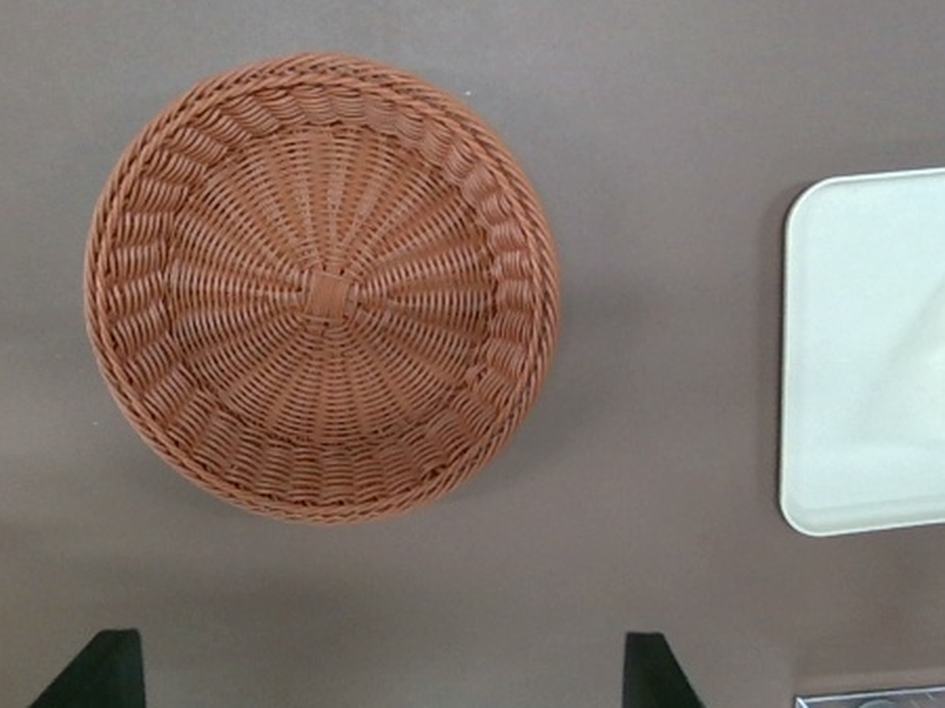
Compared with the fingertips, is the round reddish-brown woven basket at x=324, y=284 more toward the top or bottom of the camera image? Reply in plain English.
The round reddish-brown woven basket at x=324, y=284 is closer to the top edge than the fingertips.

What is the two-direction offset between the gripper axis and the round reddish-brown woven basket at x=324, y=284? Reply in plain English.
To center the round reddish-brown woven basket at x=324, y=284 on the tool axis, the gripper moves 7 centimeters left and 5 centimeters up.

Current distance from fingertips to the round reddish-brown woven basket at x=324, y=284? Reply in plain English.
The distance separating the round reddish-brown woven basket at x=324, y=284 from the fingertips is 40 centimeters.

